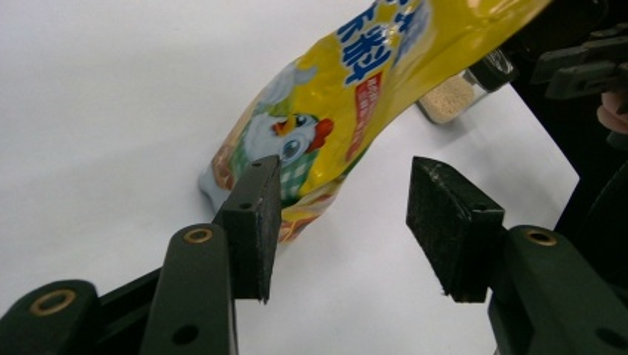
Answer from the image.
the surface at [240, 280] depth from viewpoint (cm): 8
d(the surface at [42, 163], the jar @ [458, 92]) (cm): 34
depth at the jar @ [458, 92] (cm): 33
